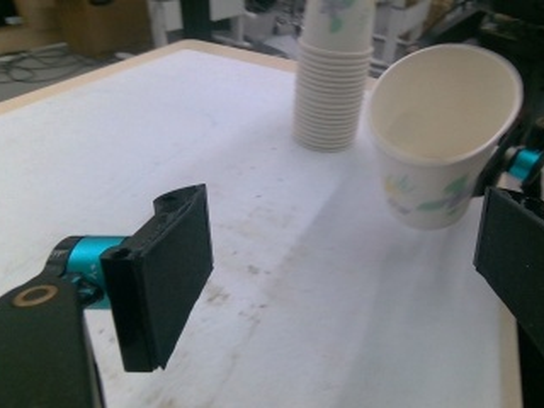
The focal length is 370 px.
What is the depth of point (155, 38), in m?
2.100
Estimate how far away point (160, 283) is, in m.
0.074
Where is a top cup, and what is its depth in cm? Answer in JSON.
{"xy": [337, 19], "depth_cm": 31.7}
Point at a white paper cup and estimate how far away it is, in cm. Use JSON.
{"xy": [447, 94], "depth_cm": 20.1}
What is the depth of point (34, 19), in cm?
223.0
